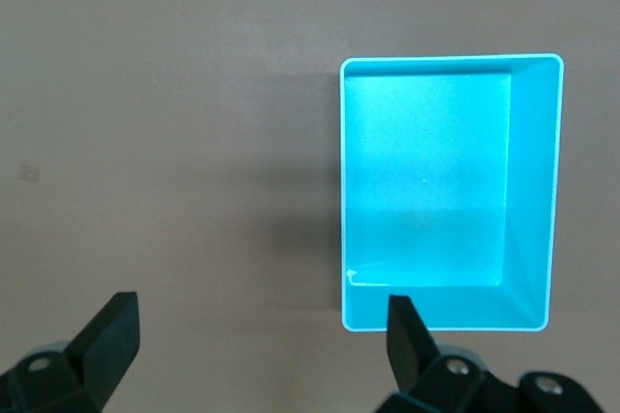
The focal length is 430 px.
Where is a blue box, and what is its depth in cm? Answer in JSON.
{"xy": [451, 138], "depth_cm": 56.5}
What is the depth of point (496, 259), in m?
0.58
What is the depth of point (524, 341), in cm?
59.8
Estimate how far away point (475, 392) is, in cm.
9.6
